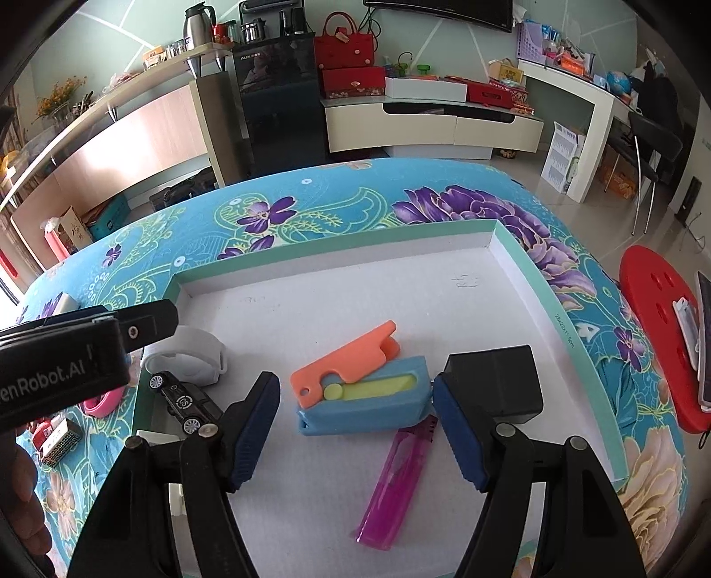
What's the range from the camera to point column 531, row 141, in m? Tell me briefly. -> 1.182 m, roughly.
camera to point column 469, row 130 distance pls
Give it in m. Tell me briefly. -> I'd say 1.105 m.
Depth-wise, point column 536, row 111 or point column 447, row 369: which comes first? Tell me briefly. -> Point column 447, row 369 is nearer the lens.
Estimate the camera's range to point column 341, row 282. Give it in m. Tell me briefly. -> Maybe 0.212 m.
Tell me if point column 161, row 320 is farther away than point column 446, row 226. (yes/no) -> no
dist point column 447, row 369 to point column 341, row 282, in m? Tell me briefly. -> Somewhere around 0.108 m.
